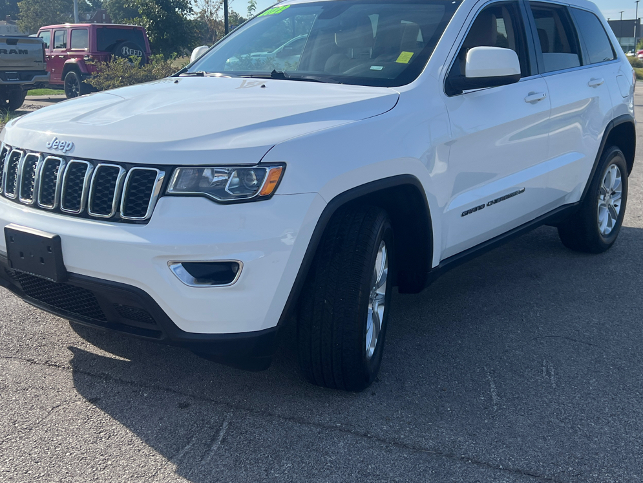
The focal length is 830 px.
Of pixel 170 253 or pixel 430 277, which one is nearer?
pixel 170 253

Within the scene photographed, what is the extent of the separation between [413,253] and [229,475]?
1.44m

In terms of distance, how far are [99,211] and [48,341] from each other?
132cm

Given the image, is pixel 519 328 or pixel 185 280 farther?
pixel 519 328

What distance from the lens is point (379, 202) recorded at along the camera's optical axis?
3.69m

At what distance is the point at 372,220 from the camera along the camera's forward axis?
3494 millimetres

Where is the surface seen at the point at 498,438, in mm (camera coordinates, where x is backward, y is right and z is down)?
(-3280, 697, 775)

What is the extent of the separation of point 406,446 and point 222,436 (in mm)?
718

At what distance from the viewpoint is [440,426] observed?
11.1ft

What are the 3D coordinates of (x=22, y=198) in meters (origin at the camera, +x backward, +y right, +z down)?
(-3.52, -1.27, -0.18)

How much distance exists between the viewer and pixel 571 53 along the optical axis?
5552 mm

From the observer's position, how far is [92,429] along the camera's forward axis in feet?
10.9

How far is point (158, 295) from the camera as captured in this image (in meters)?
3.06

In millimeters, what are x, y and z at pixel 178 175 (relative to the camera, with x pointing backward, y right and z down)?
(-3067, -531, -245)

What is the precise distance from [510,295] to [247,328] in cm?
247

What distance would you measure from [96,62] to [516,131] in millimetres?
14741

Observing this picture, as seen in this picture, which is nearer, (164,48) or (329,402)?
(329,402)

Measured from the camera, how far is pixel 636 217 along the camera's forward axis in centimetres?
756

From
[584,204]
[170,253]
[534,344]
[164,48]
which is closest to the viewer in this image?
[170,253]

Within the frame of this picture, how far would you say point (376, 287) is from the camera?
144 inches

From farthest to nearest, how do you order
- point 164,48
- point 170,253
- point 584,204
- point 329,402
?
point 164,48
point 584,204
point 329,402
point 170,253

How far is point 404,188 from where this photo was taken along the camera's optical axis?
371 cm

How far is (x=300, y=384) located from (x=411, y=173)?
107cm
